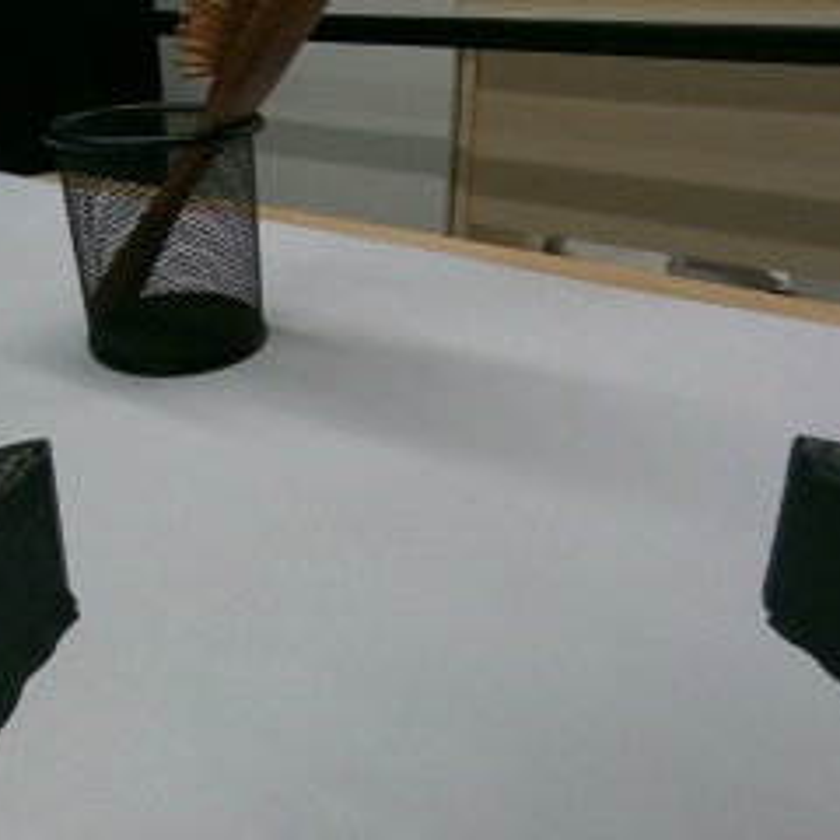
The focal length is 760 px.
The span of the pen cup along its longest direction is 12.6cm.
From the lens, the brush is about 27.1cm away.
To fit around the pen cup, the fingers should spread 7.6cm.
